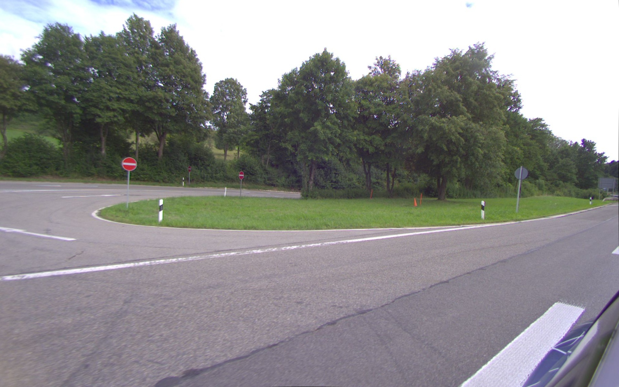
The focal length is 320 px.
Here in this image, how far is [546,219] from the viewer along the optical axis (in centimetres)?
1732

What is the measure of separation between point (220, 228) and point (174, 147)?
108 ft

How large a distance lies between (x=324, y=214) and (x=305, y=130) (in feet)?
54.8

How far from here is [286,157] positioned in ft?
193

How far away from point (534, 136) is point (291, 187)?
38847mm

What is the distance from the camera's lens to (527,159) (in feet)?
157

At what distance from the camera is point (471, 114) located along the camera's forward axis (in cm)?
2812

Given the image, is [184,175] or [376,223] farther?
[184,175]

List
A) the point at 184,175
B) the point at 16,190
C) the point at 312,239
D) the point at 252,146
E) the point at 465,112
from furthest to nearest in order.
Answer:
the point at 252,146 → the point at 184,175 → the point at 465,112 → the point at 16,190 → the point at 312,239

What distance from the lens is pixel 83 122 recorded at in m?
35.6

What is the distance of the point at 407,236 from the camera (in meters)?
10.2

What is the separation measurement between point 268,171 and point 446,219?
124 ft

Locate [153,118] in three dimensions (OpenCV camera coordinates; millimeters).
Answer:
(-18935, -8612, 39941)

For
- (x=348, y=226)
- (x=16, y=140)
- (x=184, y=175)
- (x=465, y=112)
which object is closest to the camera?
(x=348, y=226)

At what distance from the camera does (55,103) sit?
1189 inches

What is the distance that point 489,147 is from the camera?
27.4 metres

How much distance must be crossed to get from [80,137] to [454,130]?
123ft

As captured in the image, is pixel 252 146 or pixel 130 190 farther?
pixel 252 146

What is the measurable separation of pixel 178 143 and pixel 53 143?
42.6 feet

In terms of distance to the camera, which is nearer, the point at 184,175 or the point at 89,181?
the point at 89,181

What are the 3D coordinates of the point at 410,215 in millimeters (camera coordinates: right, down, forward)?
(5742, 1340, 17390)

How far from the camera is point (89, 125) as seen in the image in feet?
115

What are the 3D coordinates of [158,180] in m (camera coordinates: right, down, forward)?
(-18.07, -1.05, 39.24)
